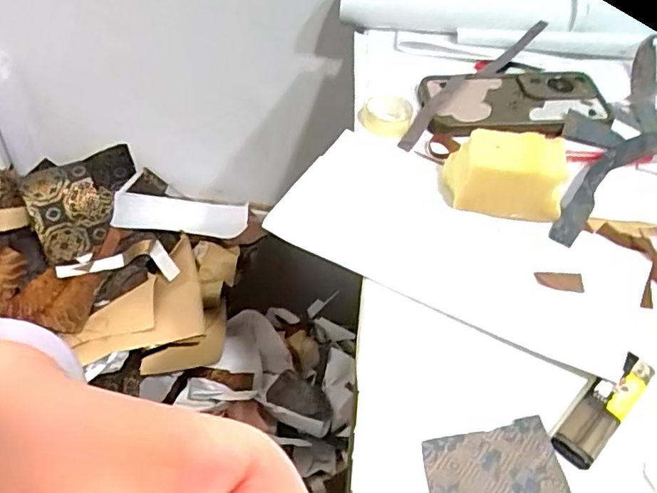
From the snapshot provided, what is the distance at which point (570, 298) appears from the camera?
365 mm

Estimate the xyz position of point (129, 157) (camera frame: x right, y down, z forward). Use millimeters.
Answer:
(-294, -132, 819)

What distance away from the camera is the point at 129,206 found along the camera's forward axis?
84.8 cm

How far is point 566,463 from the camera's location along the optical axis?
293 mm

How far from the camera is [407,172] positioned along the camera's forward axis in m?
0.445

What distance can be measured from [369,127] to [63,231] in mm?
497

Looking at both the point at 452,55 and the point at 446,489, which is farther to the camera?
the point at 452,55

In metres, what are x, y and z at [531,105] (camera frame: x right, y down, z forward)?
(0.179, -0.124, 0.490)

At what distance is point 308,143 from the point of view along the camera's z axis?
0.735 meters

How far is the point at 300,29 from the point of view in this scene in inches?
24.31

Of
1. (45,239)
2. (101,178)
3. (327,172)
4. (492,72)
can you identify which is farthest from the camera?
(101,178)

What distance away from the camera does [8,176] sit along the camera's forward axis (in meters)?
0.798

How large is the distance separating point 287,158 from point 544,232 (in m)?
0.445

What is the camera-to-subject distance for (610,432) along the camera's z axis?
0.303 meters

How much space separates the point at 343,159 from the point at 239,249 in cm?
40.4

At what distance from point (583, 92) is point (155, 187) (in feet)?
1.987

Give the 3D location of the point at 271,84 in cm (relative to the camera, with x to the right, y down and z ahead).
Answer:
(-7.4, -20.8, 71.1)

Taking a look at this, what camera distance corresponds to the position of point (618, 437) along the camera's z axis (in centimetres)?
30.1

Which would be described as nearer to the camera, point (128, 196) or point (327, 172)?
point (327, 172)

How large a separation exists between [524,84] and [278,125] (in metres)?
0.348

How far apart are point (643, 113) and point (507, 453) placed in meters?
0.353

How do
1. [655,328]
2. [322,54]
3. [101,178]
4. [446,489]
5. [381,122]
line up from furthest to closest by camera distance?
[101,178] > [322,54] > [381,122] > [655,328] > [446,489]

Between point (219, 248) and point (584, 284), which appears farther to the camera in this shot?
point (219, 248)
